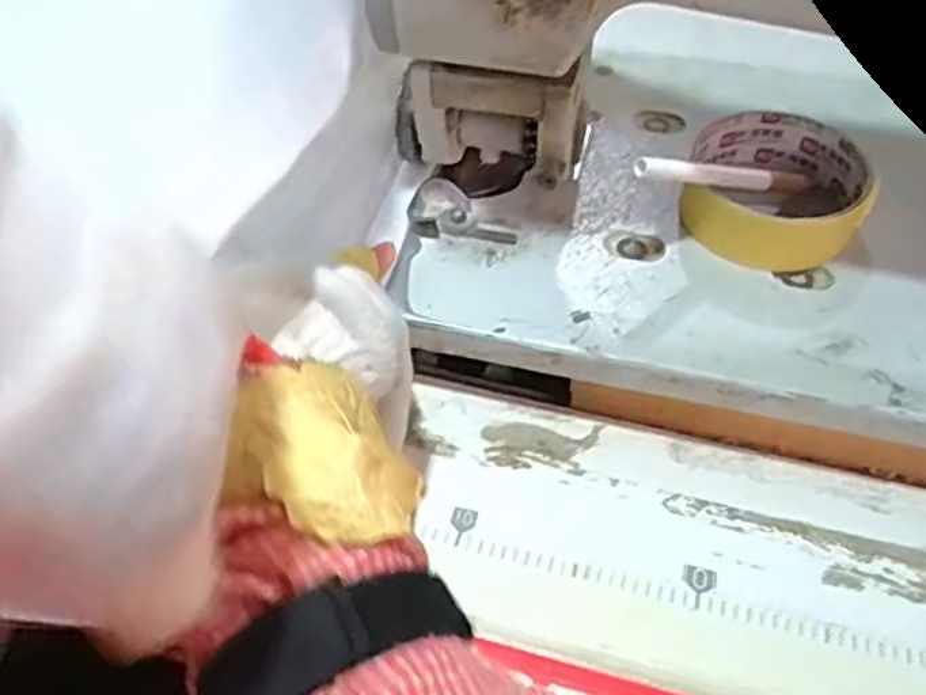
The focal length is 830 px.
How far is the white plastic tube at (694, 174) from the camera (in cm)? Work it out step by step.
Edge pixels: (632, 166), (773, 182)
Actual size ≈ 6.2 cm
Apparent size = √((773 - 632)² + (182 - 166)²) = 142 px
Depth = focal length · actual size / apparent size = 830 · 6.2 / 142 = 36.2 cm
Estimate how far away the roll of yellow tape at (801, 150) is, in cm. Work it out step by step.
Edge pixels: (680, 194), (878, 194)
Actual size ≈ 9.4 cm
Apparent size = 878 - 680 = 198 px
Depth = focal length · actual size / apparent size = 830 · 9.4 / 198 = 39.4 cm
